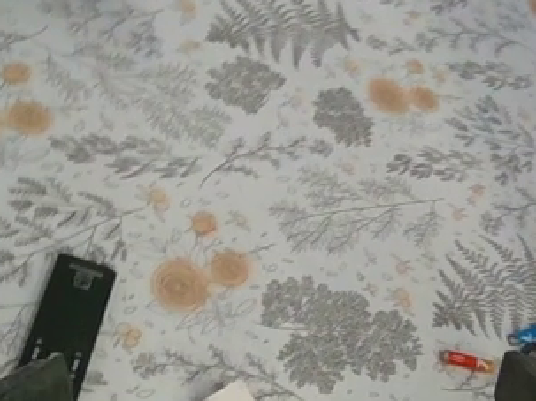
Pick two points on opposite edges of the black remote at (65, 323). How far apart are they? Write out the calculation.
Real size ≈ 4.0 cm
Edge pixels: (35, 314), (98, 334)
Apparent size = √((98 − 35)² + (334 − 314)²) = 66 px
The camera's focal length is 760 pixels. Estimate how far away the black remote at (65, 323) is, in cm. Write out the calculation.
Depth = focal length × real size / apparent size = 760 × 4.0 / 66 = 46.1 cm
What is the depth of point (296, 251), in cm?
57.8
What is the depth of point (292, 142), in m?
0.622
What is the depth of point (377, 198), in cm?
63.4
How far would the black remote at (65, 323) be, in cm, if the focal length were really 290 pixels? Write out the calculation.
Depth = focal length × real size / apparent size = 290 × 4.0 / 66 = 17.6 cm
